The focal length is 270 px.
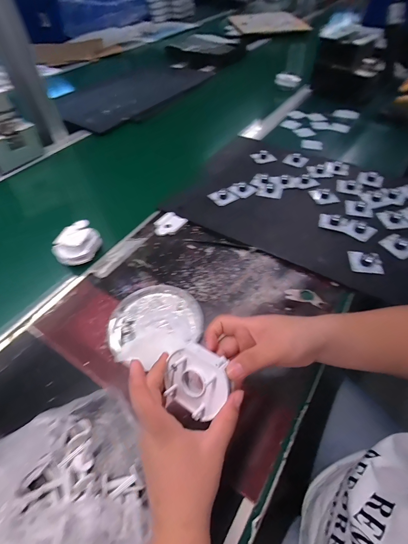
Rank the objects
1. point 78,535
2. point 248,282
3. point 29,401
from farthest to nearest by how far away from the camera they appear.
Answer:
1. point 248,282
2. point 29,401
3. point 78,535

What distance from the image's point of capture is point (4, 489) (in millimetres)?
231

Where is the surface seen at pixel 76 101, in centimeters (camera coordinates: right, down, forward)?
(-44.8, -59.8, 95.6)

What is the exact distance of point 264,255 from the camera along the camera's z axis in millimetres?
471

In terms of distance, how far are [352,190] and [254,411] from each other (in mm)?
492

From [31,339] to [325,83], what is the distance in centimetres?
118.5

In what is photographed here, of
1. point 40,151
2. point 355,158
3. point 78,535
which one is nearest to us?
point 78,535

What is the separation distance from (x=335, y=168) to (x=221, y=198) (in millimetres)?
275

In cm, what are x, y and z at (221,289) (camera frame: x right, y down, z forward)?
(2.8, 2.7, 43.6)

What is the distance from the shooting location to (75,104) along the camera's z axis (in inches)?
37.58

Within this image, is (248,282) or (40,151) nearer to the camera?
(248,282)

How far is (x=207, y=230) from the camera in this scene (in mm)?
518

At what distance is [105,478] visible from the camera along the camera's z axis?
278mm

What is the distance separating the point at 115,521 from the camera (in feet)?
0.838

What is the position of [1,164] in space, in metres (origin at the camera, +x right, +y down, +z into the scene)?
(-0.484, -0.258, 0.653)

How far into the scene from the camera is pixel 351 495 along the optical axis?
0.828ft

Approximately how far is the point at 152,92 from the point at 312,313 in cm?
97.6

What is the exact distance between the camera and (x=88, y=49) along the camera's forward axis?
136.7 centimetres

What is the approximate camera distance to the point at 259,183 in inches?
23.34

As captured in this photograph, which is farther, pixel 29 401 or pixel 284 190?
pixel 284 190

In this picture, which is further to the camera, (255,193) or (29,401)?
(255,193)

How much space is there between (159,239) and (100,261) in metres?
0.112

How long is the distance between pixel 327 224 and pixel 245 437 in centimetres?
38.0
